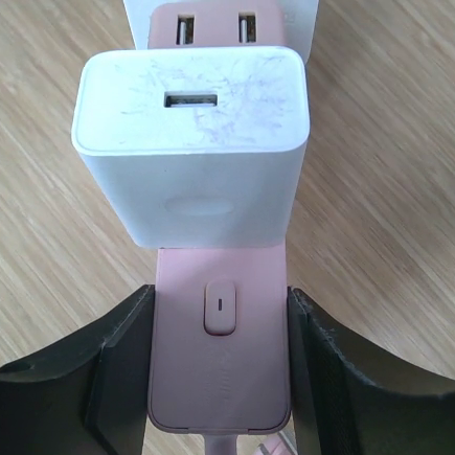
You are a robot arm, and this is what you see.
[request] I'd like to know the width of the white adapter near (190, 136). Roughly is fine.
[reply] About 5 centimetres
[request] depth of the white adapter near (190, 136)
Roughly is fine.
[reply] About 9 centimetres
